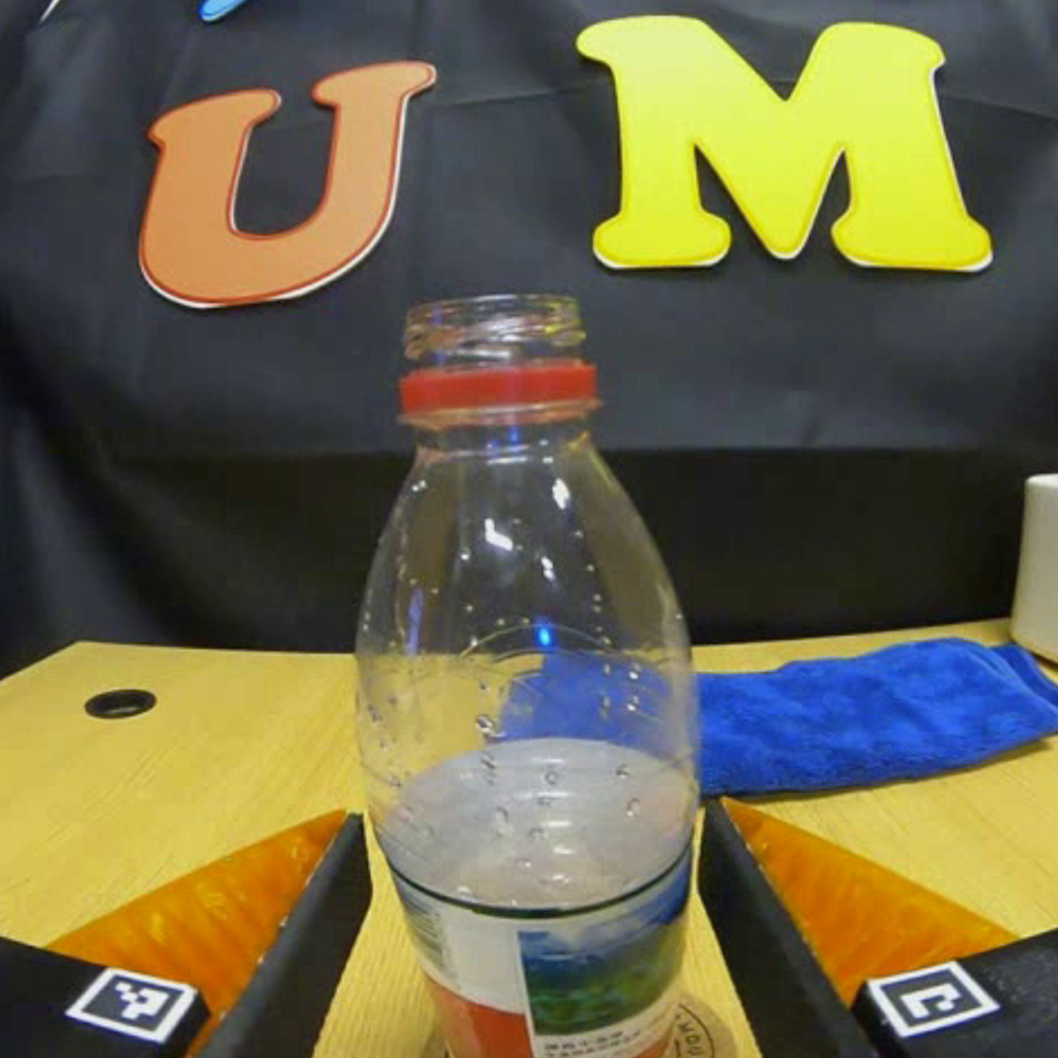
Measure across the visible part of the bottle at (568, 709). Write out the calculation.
Real span ≈ 5.3 cm
Opposite edges: (358, 709), (695, 709)
Apparent span = 695 - 358 = 337 px
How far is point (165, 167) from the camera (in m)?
0.53
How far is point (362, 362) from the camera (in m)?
0.52
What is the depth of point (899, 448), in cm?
49.7
